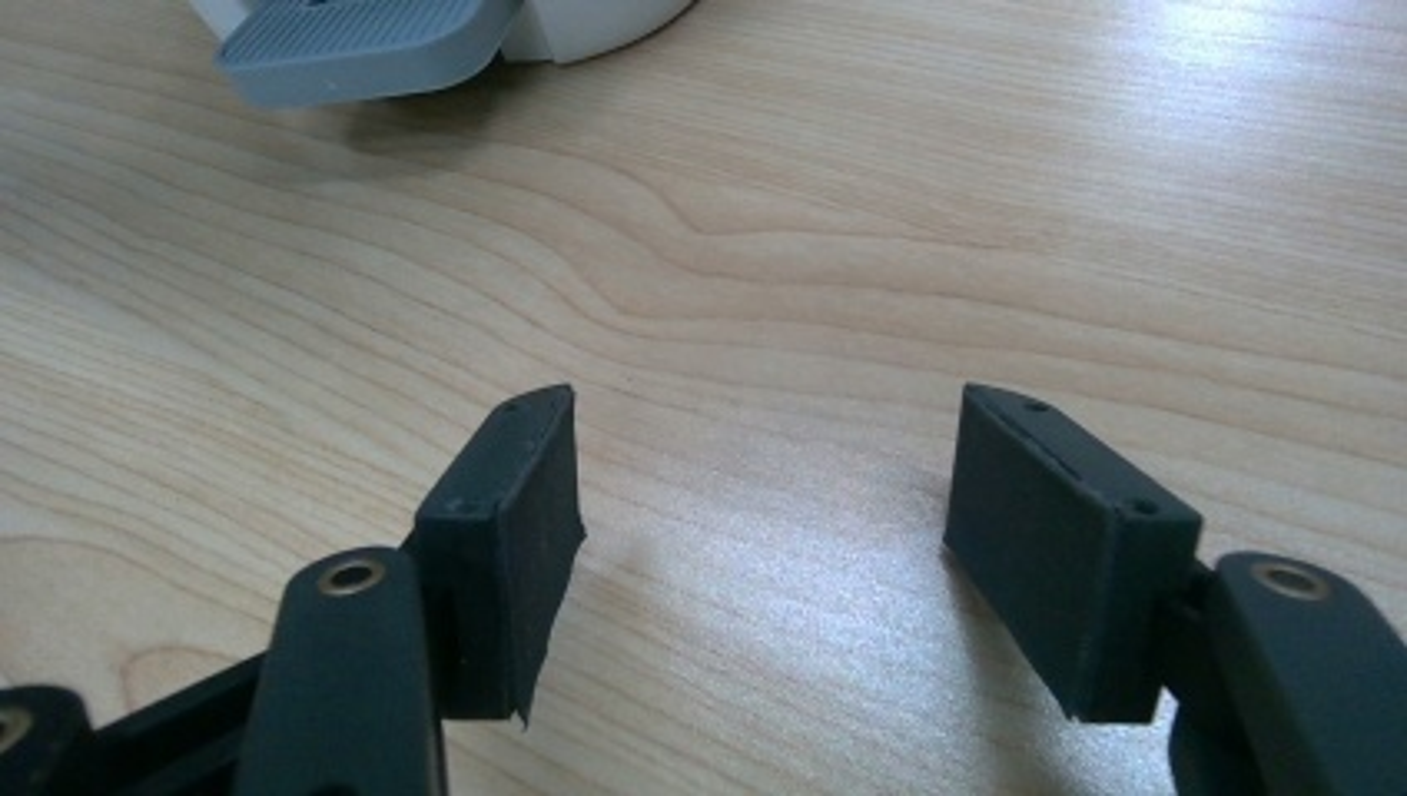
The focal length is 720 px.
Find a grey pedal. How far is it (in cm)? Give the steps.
Pixel: (313, 51)
Edge pixels: (217, 53), (492, 53)
Size in the image = 492 - 217 = 275 px
Real size: about 6.7 cm
Distance = focal length * real size / size in the image = 720 * 6.7 / 275 = 17.5 cm
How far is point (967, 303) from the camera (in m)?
0.13
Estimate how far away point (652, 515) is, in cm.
12.0
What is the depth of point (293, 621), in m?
0.06
